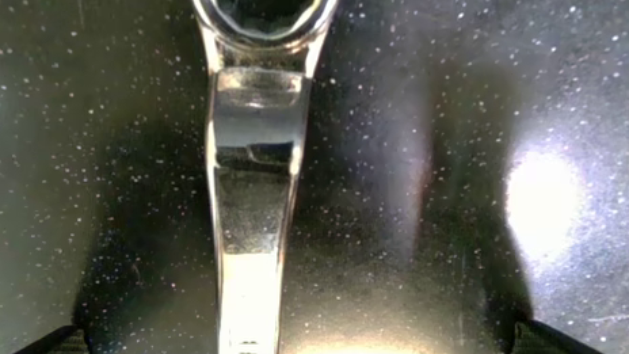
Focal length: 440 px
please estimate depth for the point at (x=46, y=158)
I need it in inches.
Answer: 3.1 in
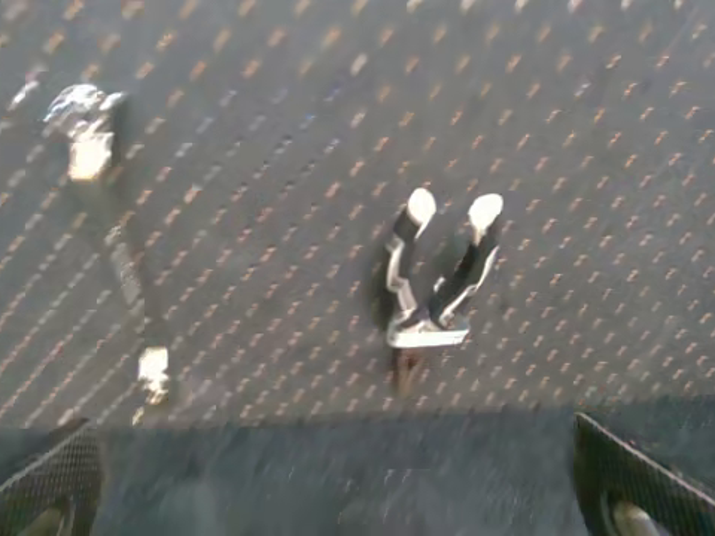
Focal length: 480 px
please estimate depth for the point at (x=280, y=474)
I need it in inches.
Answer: 12.6 in
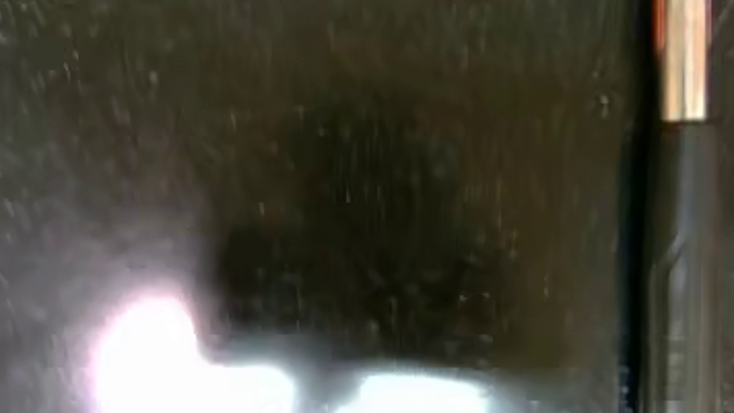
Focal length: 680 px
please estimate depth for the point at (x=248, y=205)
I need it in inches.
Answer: 6.2 in
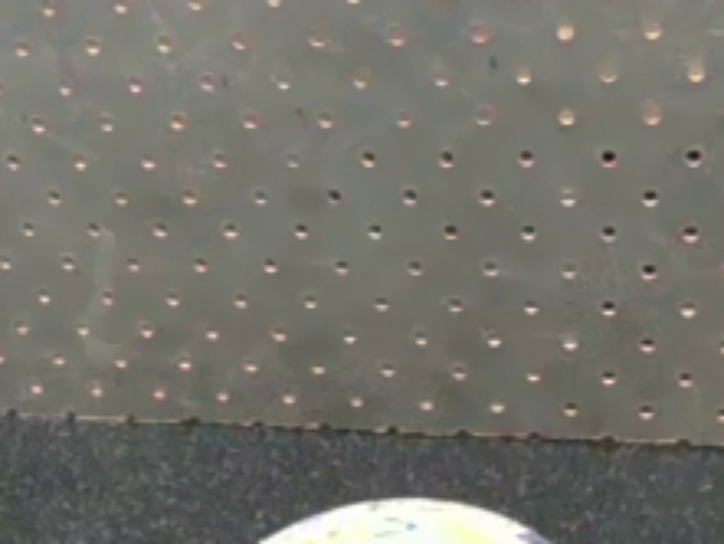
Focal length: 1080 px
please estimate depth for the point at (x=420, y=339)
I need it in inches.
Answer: 14.6 in
